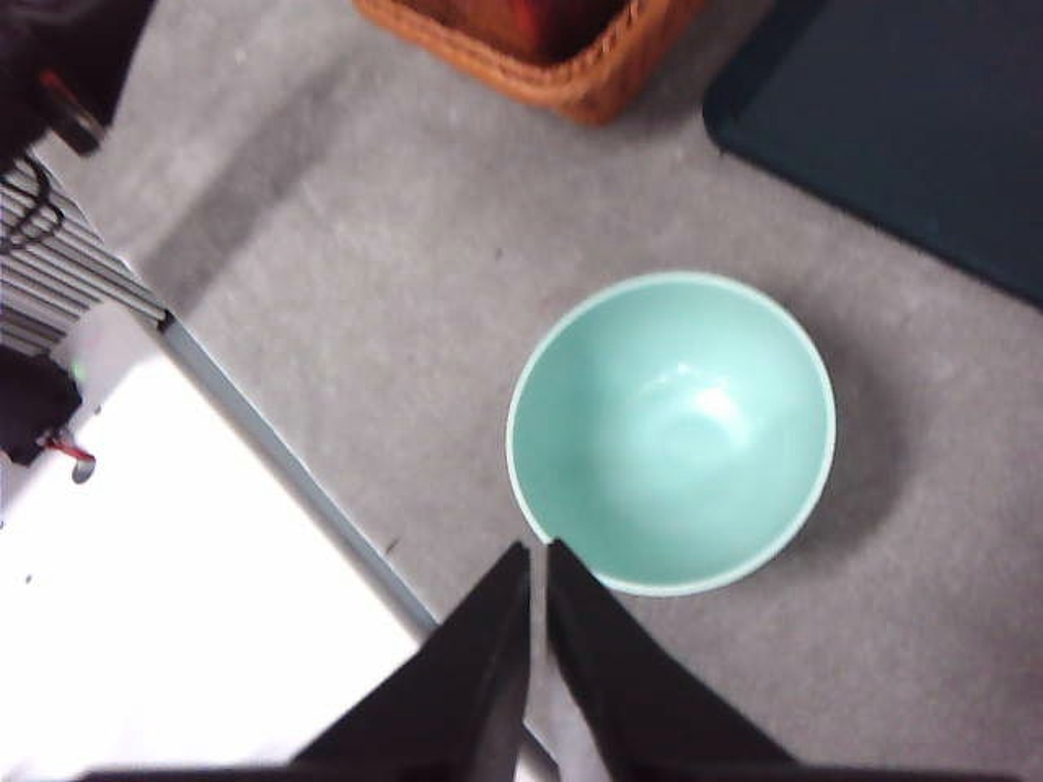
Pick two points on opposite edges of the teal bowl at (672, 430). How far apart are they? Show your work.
Real size ~ 12.0 cm
Edges: (544, 339), (802, 524)
Size in the image = sqrt((802 - 544)**2 + (524 - 339)**2) = 317 px
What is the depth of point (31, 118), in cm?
34.7
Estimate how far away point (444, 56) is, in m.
0.37
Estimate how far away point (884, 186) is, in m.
0.32
